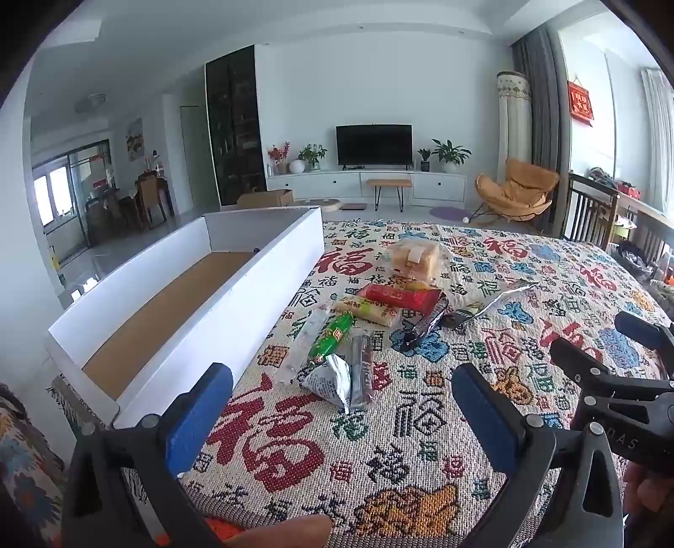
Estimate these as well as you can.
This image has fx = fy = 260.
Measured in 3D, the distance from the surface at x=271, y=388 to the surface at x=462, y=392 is 201 millimeters.
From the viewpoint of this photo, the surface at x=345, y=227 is 652 millimeters away.
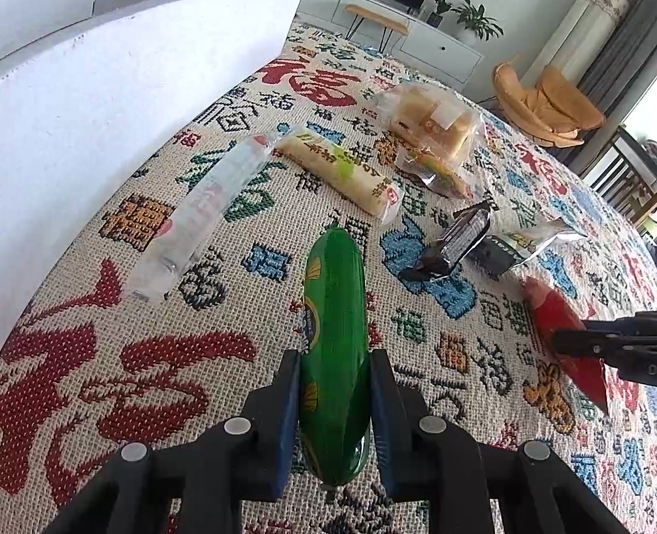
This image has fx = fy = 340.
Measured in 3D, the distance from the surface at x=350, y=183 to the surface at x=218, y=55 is 136 millimeters.
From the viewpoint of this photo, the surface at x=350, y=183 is 222 millimeters away.
